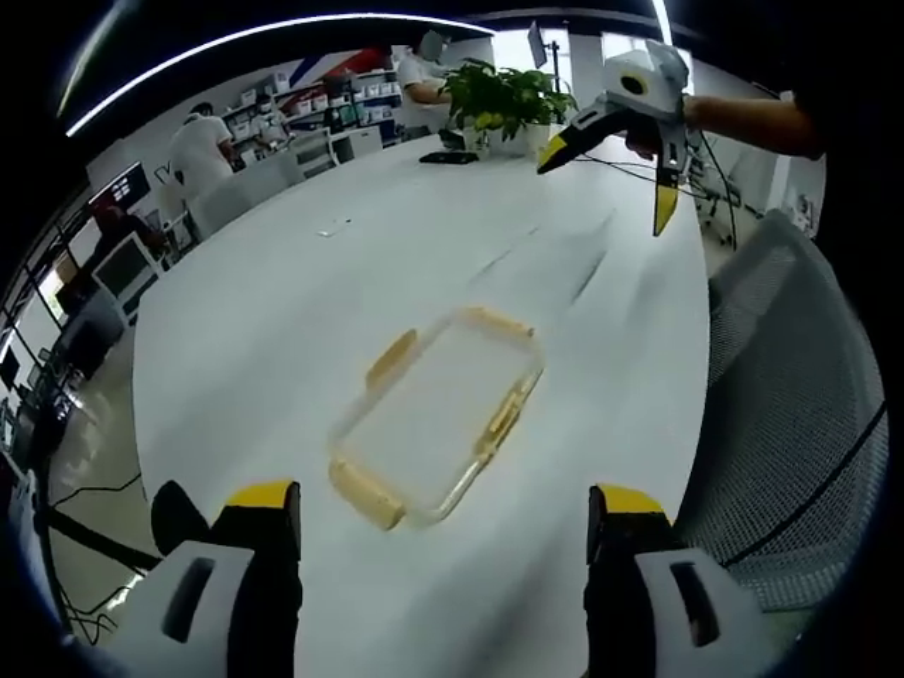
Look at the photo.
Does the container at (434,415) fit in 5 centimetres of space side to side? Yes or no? no
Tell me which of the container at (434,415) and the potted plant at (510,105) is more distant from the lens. the potted plant
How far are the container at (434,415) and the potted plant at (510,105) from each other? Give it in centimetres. 81.4 centimetres
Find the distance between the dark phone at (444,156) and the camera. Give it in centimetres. 74.1 centimetres
